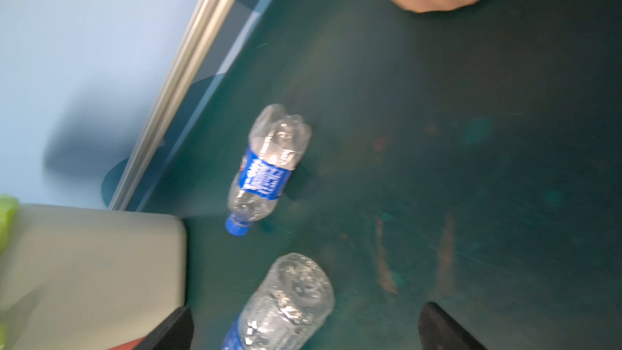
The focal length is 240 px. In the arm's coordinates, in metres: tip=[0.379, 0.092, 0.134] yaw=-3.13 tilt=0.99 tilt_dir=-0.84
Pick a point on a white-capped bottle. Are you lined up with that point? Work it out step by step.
White-capped bottle: at (280, 318)
Spot straight below the gripper: (412, 277)
Error right in the image: about -0.085 m
Error up in the image: about -0.032 m
Image right, in the arm's axes = (cos(yaw), sin(yaw)) = (cos(-3.13), sin(-3.13)) = (-1.000, -0.012)
Image up, in the arm's axes = (-sin(yaw), cos(yaw)) = (0.012, -1.000)
Move = error right * image right + error up * image up = -0.085 * (-1.000, -0.012) + (-0.032) * (0.012, -1.000) = (0.085, 0.033) m
Target = tip + move = (0.379, 0.092) + (0.085, 0.033) = (0.464, 0.125) m
Length of the move = sqrt(0.085^2 + 0.033^2) = 0.091 m
Lined up (within 0.02 m)? 0.091 >= 0.02, so no
